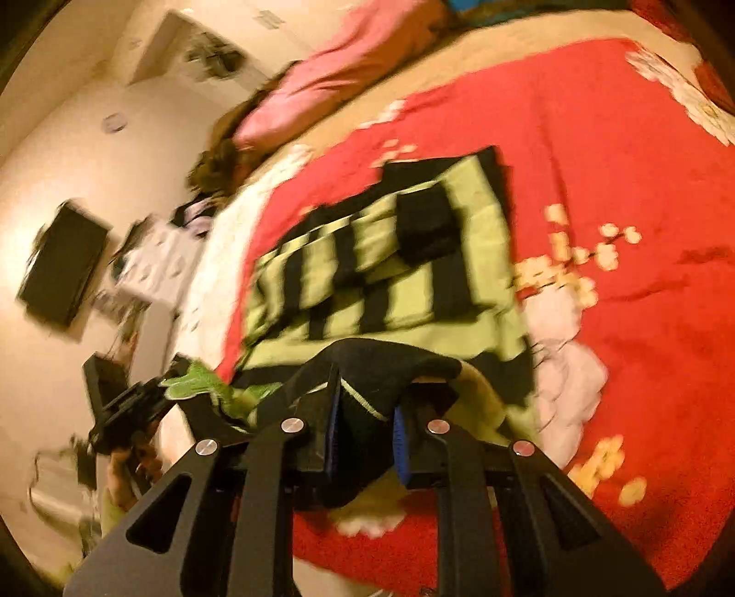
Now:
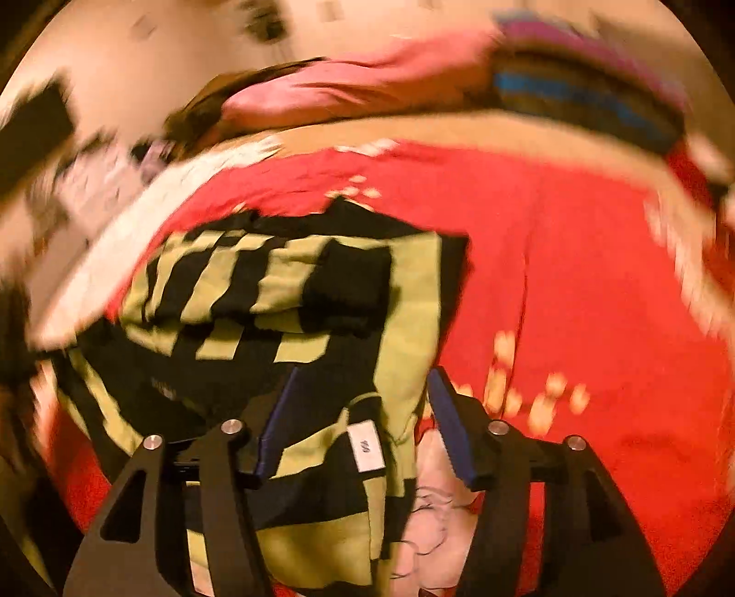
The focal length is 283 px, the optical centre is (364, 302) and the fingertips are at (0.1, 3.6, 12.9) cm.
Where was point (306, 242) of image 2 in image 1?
[378, 205]
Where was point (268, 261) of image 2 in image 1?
[355, 232]
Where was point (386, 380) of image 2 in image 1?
[480, 273]
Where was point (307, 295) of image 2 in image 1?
[401, 238]
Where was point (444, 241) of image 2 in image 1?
[480, 157]
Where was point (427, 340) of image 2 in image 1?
[498, 232]
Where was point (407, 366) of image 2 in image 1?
[491, 257]
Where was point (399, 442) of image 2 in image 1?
[504, 311]
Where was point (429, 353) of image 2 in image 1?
[504, 240]
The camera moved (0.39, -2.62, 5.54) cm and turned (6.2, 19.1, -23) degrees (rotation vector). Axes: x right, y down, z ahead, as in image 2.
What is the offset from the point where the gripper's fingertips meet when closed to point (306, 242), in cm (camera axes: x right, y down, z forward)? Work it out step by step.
Match in image 1: (378, 205)
Lens distortion: too large to triangulate
Depth: about 22.4 cm
Right of the camera: about -4.8 cm
Down from the camera: about -4.9 cm
From the fingertips = (right, down, depth) - fingertips = (-4.8, -4.9, 22.4) - (0.1, 3.6, 12.9) = (-4.9, -8.5, 9.5) cm
Is that point where the fingertips would close? no
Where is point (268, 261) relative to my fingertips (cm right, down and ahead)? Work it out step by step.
Match in image 1: (355, 232)
Lens distortion: too large to triangulate
Depth: about 22.2 cm
Right of the camera: about -7.9 cm
Down from the camera: about -3.3 cm
From the fingertips = (right, down, depth) - fingertips = (-7.9, -3.3, 22.2) - (0.1, 3.6, 12.9) = (-8.0, -6.9, 9.3) cm
Is that point where the fingertips would close? no
